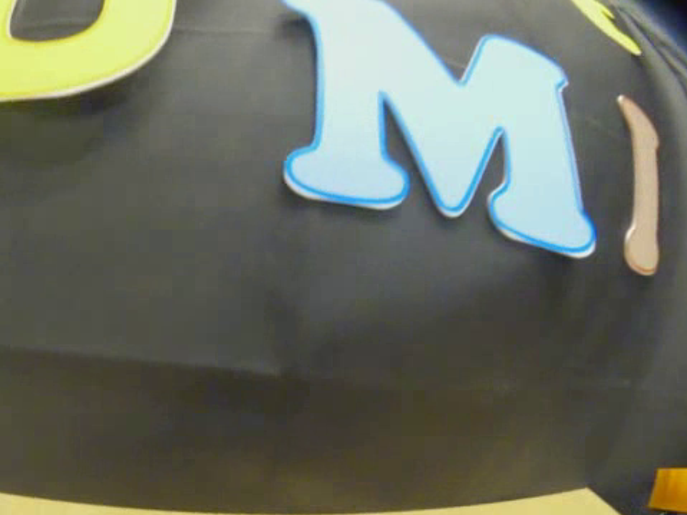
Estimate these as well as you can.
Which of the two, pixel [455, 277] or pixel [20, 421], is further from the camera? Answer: Checking pixel [455, 277] against pixel [20, 421], the farther from the camera turns out to be pixel [455, 277].
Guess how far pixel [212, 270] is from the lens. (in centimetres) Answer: From the viewpoint of this photo, pixel [212, 270] is 41.4 cm away.
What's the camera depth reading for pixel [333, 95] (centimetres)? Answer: In camera coordinates, pixel [333, 95] has a depth of 46.5 cm.
